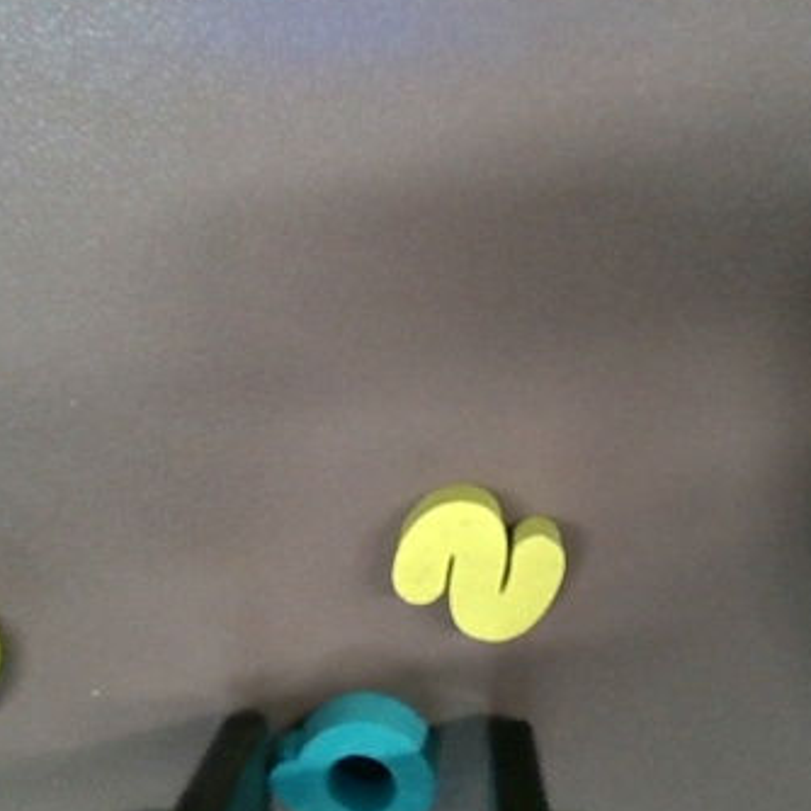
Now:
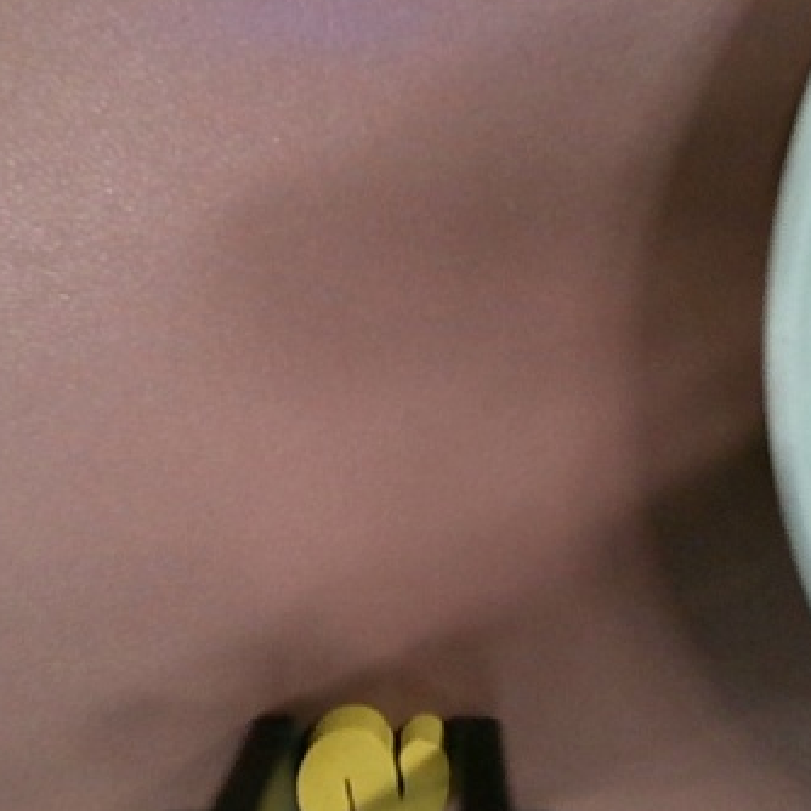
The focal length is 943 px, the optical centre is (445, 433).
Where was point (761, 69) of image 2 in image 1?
out of view
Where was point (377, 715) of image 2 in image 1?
[495, 503]
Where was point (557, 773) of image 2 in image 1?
[650, 618]
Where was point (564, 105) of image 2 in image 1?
out of view
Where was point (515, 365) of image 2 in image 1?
[771, 172]
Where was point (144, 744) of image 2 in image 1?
[240, 464]
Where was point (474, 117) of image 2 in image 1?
out of view
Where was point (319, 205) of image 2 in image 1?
out of view
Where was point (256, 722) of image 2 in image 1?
on the gripper
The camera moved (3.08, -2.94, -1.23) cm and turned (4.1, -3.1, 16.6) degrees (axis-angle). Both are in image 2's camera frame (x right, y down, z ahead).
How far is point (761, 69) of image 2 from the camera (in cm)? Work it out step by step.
In image 1: out of view, so can't triangulate
Depth by eye ≈ 13.5 cm
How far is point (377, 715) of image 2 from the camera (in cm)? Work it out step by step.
In image 1: (495, 503)
Lens distortion: small
Corrected for the turn = (495, 503) rotated by (-4.1, 3.1, -16.6) degrees = (574, 546)
Disparity in x = 574 - 377 = 197 px
Pixels from centre = 574 - 445 = 129 px
Depth = (focal length · move right - pixels from centre · move ahead) / disparity = (943 · 3.08 - 129 · (-1.23)) / 197 = (2904.44 - (-158.67)) / 197 = 3063.11 / 197 = 15.5 cm
